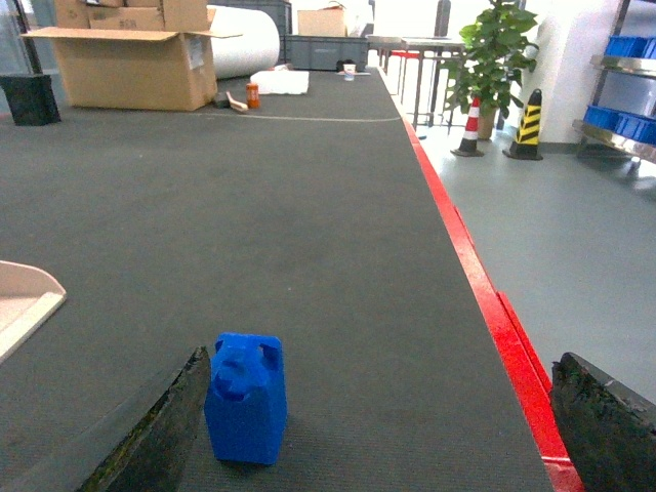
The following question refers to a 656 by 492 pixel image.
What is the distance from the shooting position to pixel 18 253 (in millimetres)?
559

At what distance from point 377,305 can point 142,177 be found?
2.065ft

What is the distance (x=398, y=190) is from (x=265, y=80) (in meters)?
1.26

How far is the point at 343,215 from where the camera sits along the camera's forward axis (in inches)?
27.81

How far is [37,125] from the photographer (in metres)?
1.24

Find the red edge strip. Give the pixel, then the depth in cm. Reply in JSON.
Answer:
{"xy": [482, 277], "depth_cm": 53.7}

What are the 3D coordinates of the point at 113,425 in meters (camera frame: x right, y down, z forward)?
(-0.039, 0.030, 0.072)

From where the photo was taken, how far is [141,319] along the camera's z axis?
439 millimetres

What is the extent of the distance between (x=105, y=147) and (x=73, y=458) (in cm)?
116.8

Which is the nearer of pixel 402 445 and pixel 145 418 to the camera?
pixel 145 418

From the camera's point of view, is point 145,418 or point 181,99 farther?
point 181,99

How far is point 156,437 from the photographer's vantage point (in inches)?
3.00

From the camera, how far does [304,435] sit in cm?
31.5

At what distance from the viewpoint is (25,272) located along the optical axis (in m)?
0.45

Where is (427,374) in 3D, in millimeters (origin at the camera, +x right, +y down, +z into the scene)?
(84, 110, 374)

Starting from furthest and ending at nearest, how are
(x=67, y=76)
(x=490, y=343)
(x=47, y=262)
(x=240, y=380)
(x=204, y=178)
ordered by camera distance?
(x=67, y=76) → (x=204, y=178) → (x=47, y=262) → (x=490, y=343) → (x=240, y=380)

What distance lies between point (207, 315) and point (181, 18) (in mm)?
1293

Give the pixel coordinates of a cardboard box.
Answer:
(127, 66)

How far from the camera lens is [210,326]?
43.1 cm
